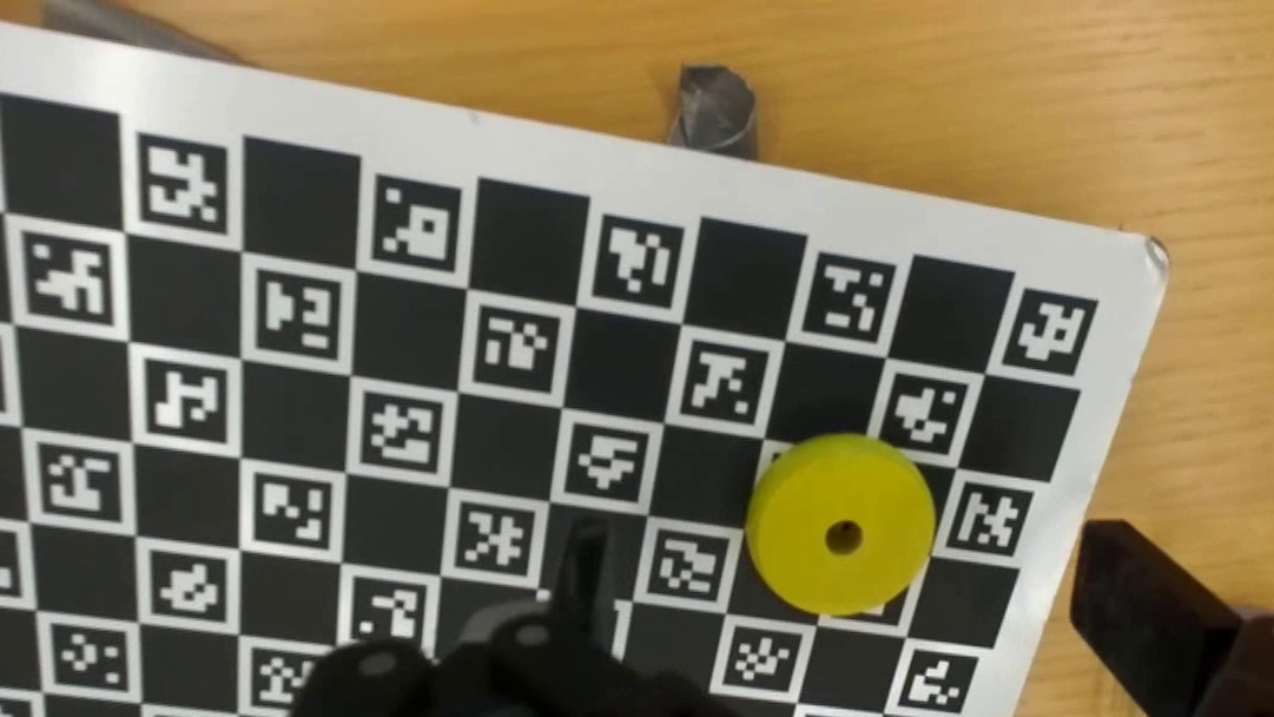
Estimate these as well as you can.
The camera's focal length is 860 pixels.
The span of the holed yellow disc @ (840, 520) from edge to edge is 3.7 centimeters.
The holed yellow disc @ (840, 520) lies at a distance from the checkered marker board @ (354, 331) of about 9.9 centimeters.
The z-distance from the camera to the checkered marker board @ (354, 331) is 16.1 centimeters.
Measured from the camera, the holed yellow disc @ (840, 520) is 16.7 centimeters away.
